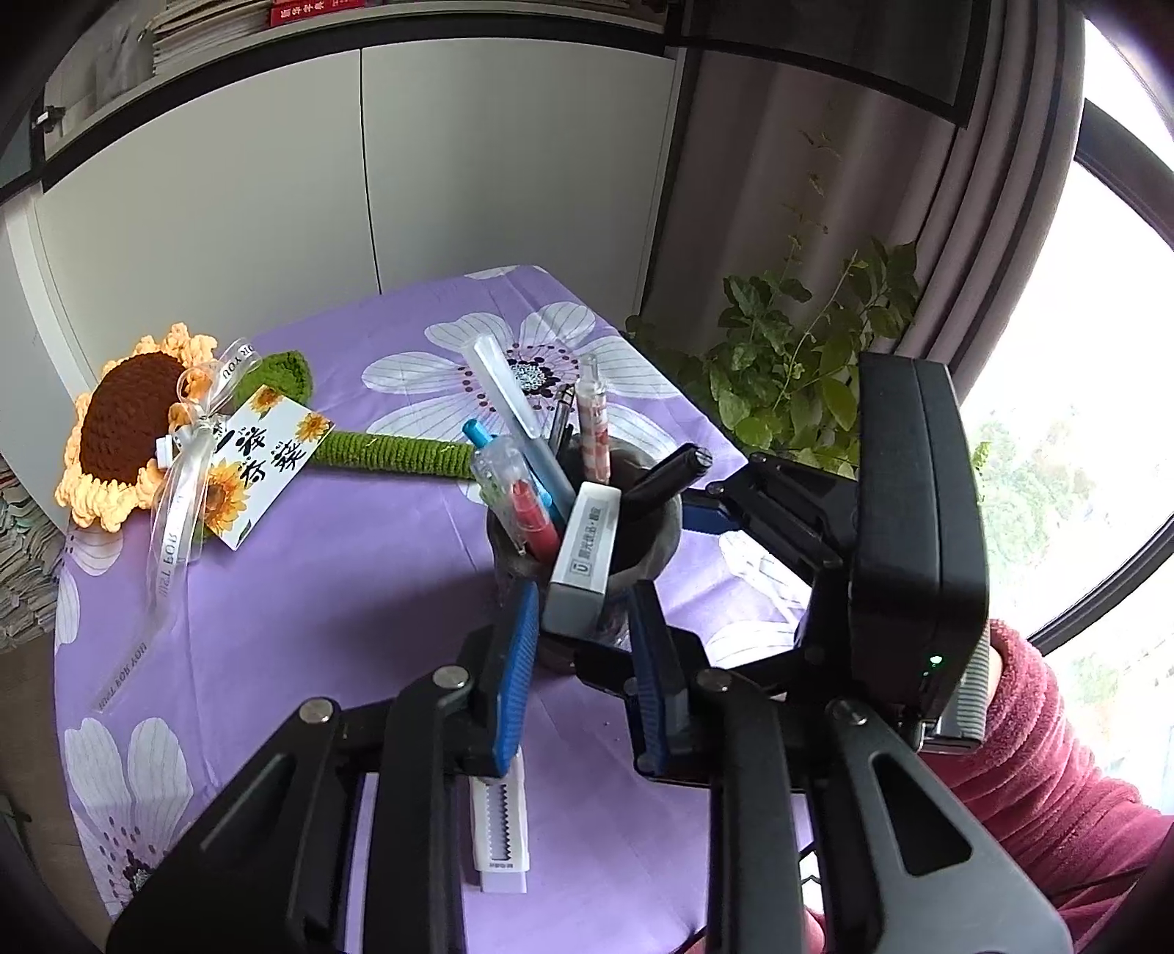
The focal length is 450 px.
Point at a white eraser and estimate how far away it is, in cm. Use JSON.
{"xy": [587, 536], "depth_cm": 14.3}
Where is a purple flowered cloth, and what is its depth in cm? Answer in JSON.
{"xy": [293, 588], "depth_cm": 21.8}
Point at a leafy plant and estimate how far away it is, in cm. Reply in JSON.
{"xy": [792, 374], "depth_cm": 53.6}
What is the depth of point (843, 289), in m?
0.547
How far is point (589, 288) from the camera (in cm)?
84.4
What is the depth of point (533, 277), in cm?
47.4
